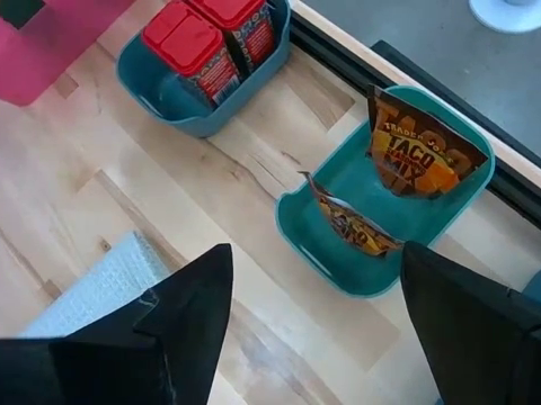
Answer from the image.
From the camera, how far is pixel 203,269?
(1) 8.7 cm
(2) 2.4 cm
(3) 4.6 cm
(1)
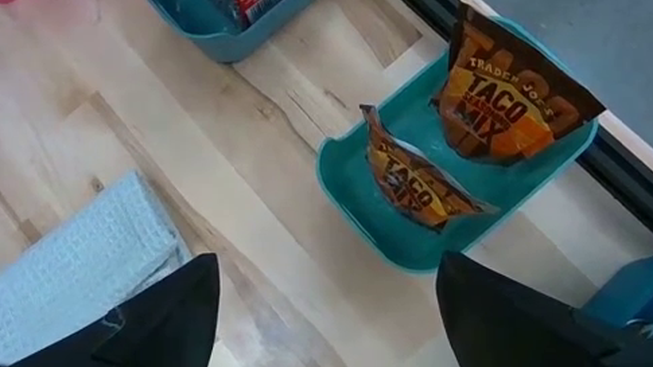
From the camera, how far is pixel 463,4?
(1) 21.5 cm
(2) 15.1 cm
(1)
